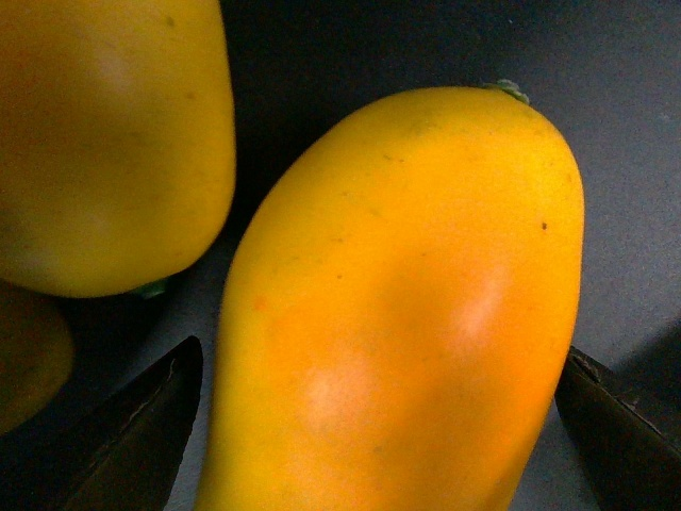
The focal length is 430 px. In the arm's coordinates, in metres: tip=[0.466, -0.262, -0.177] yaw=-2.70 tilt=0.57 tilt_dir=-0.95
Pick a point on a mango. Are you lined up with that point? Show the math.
Mango: pixel (404, 309)
Where the gripper would land: (374, 355)
Error right in the picture ~ 0.005 m
Error up in the picture ~ 0.014 m
Picture right, in the arm's axes = (cos(yaw), sin(yaw)) = (cos(-2.70), sin(-2.70)) = (-0.904, -0.427)
Picture up, in the arm's axes = (-sin(yaw), cos(yaw)) = (0.427, -0.904)
Move = error right * picture right + error up * picture up = 0.005 * (-0.904, -0.427) + 0.014 * (0.427, -0.904) = (0.001, -0.015) m
Target = tip + move = (0.466, -0.262) + (0.001, -0.015) = (0.467, -0.277) m
Distance to move = sqrt(0.001**2 + (-0.015)**2) = 0.015 m
Lined up (within 0.02 m)? 0.015 < 0.02, so yes
